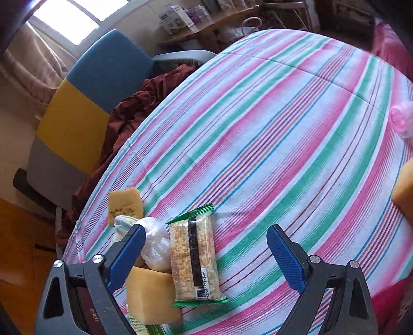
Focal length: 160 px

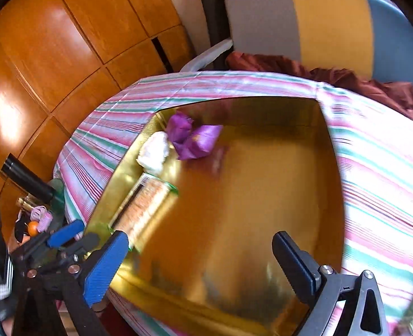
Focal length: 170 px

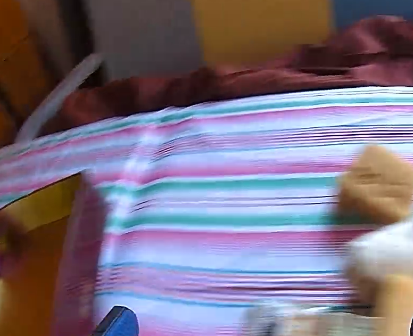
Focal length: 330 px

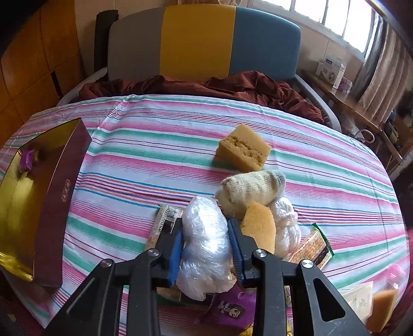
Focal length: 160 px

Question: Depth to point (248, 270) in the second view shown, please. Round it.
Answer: Roughly 15 cm from the viewpoint.

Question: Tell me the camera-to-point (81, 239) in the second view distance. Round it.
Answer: Maybe 13 cm.

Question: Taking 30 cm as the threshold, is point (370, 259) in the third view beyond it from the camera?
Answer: Nope

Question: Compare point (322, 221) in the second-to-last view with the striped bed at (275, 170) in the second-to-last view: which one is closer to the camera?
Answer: Point (322, 221) in the second-to-last view is closer to the camera.

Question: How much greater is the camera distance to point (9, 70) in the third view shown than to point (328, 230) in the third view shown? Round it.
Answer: Depth difference is 92 cm.

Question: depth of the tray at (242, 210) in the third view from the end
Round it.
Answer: 19 cm or so.

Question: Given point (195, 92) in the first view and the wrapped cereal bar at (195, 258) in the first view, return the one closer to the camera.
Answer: The wrapped cereal bar at (195, 258) in the first view, it seems.

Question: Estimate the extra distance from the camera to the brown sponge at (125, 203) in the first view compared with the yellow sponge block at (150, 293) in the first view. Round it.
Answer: Around 10 cm, I think.

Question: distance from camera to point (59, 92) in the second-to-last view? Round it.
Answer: 88 cm from the camera.

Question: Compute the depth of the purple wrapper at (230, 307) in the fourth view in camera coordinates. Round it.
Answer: Estimated at 10 cm.

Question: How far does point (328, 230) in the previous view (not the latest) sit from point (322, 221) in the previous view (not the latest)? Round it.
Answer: ~1 cm

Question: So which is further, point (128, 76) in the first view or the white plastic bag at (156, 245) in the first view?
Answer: That's point (128, 76) in the first view.

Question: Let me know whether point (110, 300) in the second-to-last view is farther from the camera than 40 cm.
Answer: Nope

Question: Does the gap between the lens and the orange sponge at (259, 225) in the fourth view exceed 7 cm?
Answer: Yep

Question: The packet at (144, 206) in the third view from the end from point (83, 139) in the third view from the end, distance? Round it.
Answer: It's about 51 cm.

